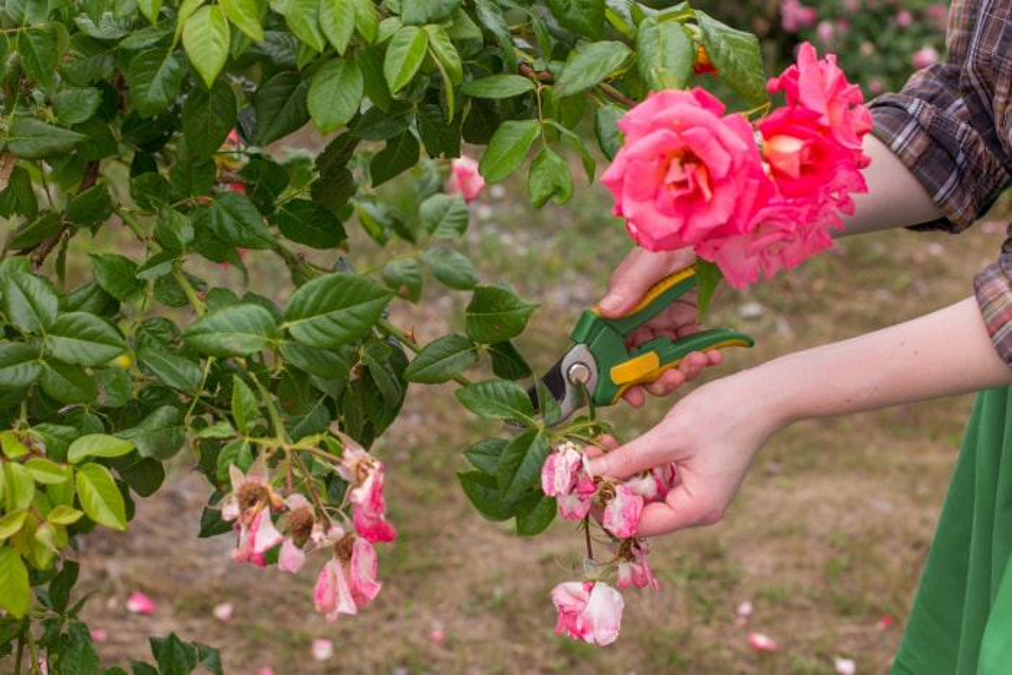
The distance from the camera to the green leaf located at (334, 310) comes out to 4.2 ft.
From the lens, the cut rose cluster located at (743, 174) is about 3.9 ft away.
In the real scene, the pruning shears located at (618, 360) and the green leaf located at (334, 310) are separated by 1.1 ft, point to point.
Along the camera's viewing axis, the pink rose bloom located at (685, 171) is 3.9 ft out.
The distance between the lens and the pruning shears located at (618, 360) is 5.0 ft.
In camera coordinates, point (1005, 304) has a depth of 4.5 ft.
